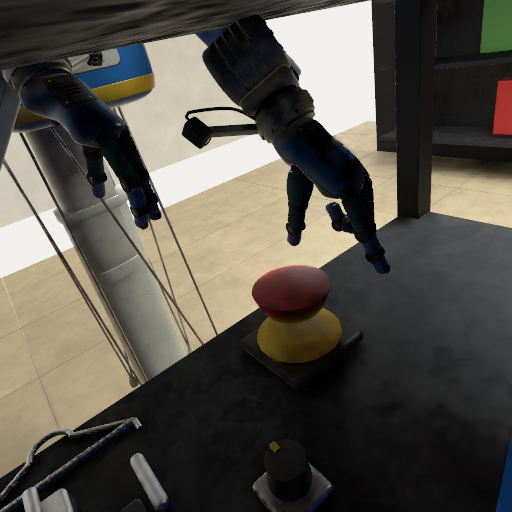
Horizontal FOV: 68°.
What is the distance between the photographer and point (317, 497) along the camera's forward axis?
1.174 ft

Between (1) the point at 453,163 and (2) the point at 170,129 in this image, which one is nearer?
(1) the point at 453,163

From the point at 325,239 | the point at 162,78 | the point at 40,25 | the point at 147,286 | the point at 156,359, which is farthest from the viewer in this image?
the point at 162,78

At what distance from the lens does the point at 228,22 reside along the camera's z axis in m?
0.39

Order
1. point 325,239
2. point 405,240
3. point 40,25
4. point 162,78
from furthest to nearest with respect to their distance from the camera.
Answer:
point 162,78 → point 325,239 → point 405,240 → point 40,25

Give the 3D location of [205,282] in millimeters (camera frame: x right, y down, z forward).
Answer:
(-324, 170, 2445)

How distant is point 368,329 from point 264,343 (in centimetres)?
15.4

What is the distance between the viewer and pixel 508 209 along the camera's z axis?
8.217ft

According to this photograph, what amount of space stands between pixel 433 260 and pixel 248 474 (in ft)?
1.55

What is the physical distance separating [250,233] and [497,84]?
2186 mm

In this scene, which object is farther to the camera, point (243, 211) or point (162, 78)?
point (162, 78)

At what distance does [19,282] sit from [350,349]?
10.399 feet

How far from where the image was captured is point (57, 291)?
8.962 ft

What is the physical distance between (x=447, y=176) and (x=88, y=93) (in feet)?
10.92

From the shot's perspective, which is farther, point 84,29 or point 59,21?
point 84,29

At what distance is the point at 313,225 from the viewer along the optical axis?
285.6 cm

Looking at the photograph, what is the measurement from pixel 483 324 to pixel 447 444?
20.0 cm

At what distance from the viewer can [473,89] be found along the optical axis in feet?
9.93

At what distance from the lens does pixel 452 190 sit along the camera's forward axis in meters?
2.92

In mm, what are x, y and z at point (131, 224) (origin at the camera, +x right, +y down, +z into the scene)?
(-327, -83, 1001)

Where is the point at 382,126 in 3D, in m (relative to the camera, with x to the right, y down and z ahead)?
(1.310, -1.341, 3.940)

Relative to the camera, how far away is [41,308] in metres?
2.56

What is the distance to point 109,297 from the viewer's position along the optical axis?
3.322 ft
